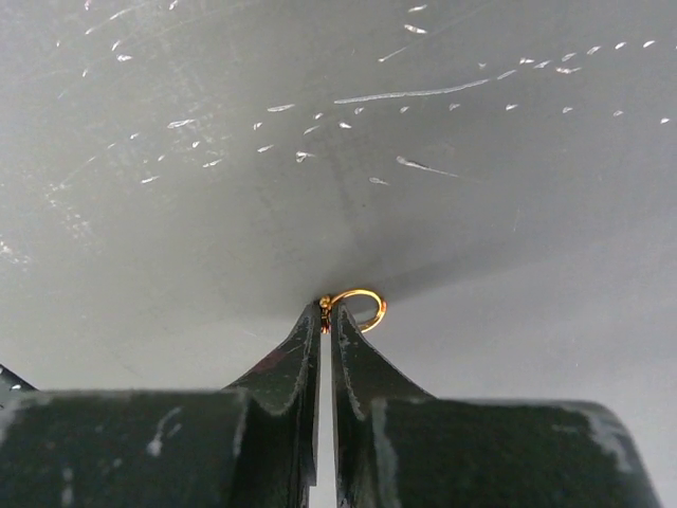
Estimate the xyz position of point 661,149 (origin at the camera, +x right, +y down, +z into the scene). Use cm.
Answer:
(9.5, -3.2, 12.0)

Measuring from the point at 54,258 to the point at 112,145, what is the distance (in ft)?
0.15

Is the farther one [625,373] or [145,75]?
[625,373]

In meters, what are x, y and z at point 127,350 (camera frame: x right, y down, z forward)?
(-0.080, 0.036, 0.157)

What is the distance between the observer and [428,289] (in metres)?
0.15

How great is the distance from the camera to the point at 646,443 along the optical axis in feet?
0.76

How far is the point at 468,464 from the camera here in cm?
3.0

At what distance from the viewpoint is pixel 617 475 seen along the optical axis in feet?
0.10

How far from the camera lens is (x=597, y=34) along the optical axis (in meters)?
0.10

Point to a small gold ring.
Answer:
[360,309]

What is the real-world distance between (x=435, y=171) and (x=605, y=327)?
10.8cm

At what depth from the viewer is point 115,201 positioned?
11.9cm

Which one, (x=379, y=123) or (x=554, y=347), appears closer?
(x=379, y=123)

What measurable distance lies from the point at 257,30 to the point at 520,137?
7.5 cm

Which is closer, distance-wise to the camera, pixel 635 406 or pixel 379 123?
pixel 379 123

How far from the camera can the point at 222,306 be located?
0.15 metres

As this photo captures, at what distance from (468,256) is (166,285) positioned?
0.334 ft

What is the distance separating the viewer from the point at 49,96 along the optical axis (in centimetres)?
10.0
